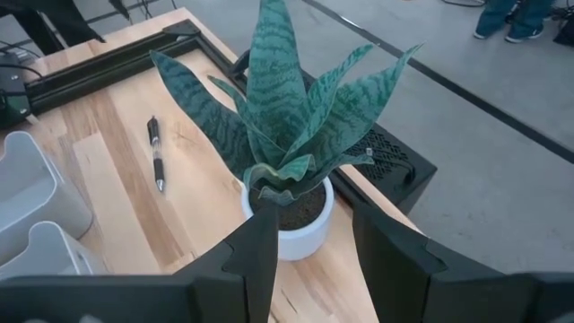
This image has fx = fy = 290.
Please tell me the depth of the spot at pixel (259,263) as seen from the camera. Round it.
Approximately 0.07 m.
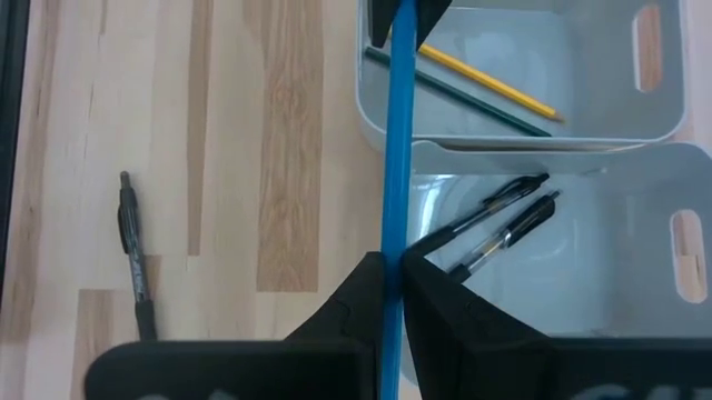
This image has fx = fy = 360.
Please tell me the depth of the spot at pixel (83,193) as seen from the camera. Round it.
Approximately 0.27 m.
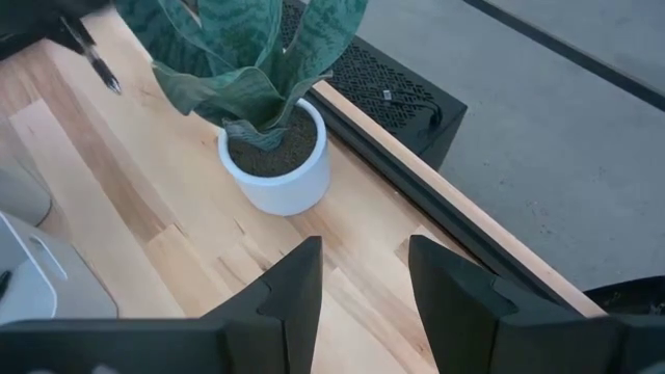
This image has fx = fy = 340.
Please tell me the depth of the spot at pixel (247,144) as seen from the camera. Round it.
Approximately 0.30 m.
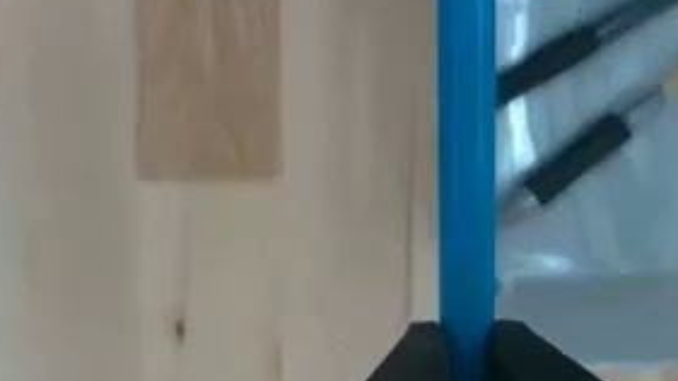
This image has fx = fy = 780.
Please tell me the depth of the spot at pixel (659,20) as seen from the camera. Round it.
Approximately 0.25 m.
